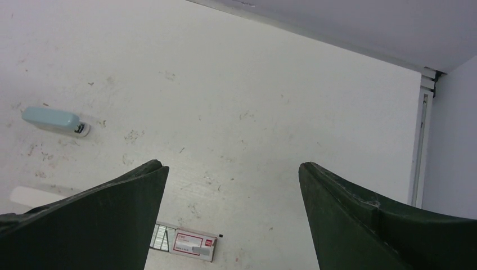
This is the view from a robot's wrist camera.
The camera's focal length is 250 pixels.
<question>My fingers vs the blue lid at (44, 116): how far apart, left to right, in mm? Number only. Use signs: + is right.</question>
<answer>-334</answer>
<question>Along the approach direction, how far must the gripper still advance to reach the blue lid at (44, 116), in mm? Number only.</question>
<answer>214</answer>
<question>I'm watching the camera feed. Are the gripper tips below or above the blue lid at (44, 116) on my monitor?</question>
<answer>below</answer>
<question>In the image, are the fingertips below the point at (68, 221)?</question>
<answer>no</answer>
